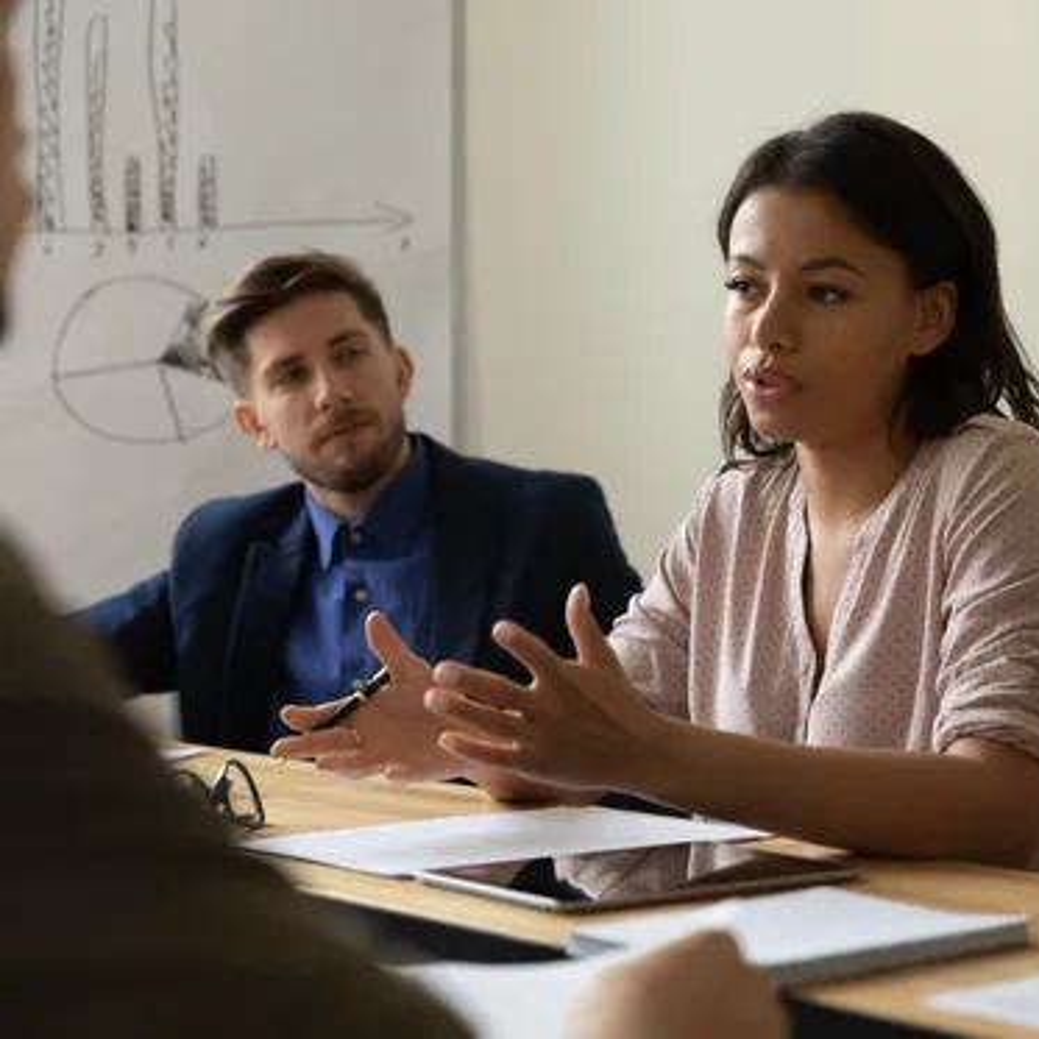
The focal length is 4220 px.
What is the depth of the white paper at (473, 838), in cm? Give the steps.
Endpoints: (246, 844), (763, 835)
True span: about 31.1 cm
Apparent span = sqrt((763 - 246)^2 + (844 - 835)^2) = 517 px
Depth = focal length * true span / apparent span = 4220 * 31.1 / 517 = 253.9 cm
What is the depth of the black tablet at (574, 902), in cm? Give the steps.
Endpoints: (469, 894), (854, 869)
True span: about 22.0 cm
Apparent span = sqrt((854 - 469)^2 + (894 - 869)^2) = 386 px
Depth = focal length * true span / apparent span = 4220 * 22.0 / 386 = 240.5 cm
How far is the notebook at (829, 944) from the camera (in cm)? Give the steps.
Endpoints: (571, 950), (1028, 921)
True span: about 24.3 cm
Apparent span = sqrt((1028 - 571)^2 + (950 - 921)^2) = 458 px
Depth = focal length * true span / apparent span = 4220 * 24.3 / 458 = 223.9 cm
